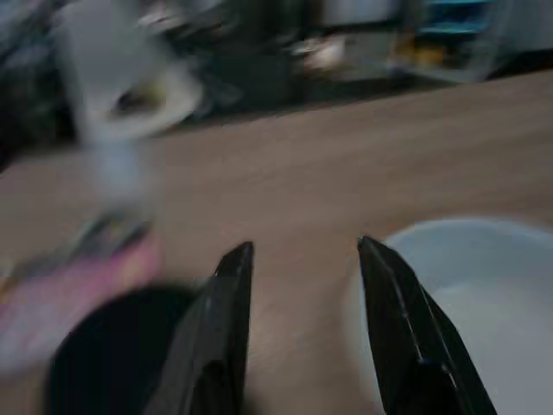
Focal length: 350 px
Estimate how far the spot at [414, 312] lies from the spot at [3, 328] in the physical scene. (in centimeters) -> 29.1
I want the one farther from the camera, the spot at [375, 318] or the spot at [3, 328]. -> spot at [3, 328]
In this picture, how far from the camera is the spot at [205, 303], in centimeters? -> 7.6
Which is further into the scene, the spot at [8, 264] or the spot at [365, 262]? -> spot at [8, 264]
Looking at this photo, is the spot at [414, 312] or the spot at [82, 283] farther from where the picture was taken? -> spot at [82, 283]
